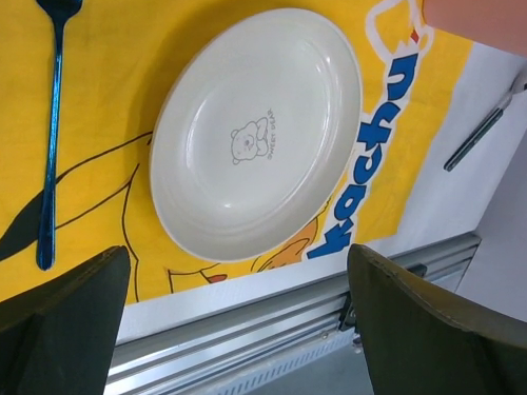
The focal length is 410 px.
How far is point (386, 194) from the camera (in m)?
0.498
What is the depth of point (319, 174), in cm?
37.9
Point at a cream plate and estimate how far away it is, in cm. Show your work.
Position in the image: (255, 133)
Opposite edges: (200, 258), (310, 11)
Size in the image = sqrt((310 - 200)^2 + (258 - 11)^2) = 270 px
Real size: about 19.4 cm
Distance = focal length * real size / size in the image = 410 * 19.4 / 270 = 29.5 cm
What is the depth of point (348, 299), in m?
0.573
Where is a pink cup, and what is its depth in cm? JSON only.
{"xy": [501, 0], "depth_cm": 32.1}
